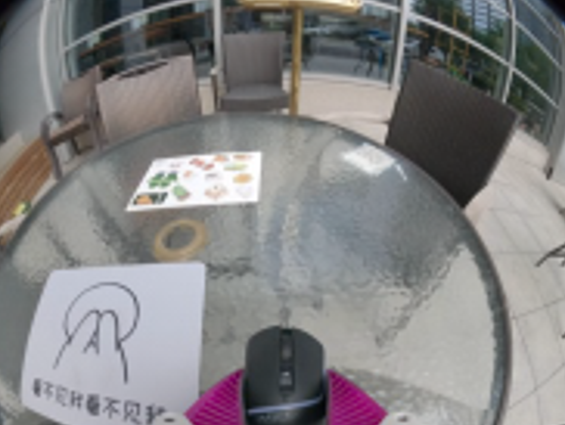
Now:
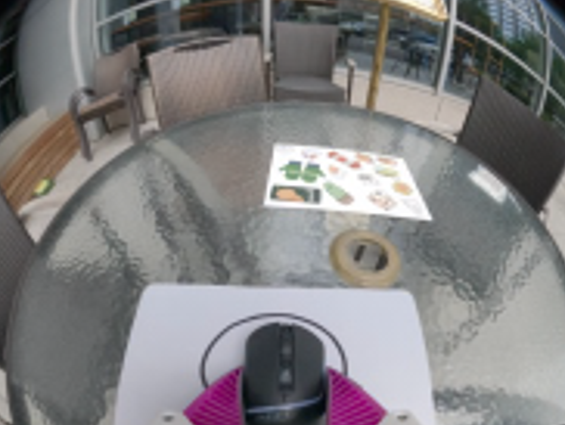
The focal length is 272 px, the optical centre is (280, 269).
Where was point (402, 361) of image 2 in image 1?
[178, 314]
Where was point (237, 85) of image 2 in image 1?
[174, 103]
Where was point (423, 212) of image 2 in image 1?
[254, 194]
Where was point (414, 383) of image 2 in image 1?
[185, 332]
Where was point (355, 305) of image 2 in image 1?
[156, 273]
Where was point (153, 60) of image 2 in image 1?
[100, 88]
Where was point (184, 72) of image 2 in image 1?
[127, 97]
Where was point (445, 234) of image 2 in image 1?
[269, 210]
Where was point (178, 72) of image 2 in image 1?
[121, 98]
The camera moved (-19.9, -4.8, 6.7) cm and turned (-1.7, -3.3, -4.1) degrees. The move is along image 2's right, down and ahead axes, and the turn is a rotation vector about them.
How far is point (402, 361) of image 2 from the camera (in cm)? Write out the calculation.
Same point in image 1: (178, 314)
Lens distortion: too large to triangulate
Depth by eye: about 20.9 cm
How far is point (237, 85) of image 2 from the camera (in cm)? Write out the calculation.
Same point in image 1: (174, 103)
Lens distortion: too large to triangulate
Depth by eye: about 97.8 cm
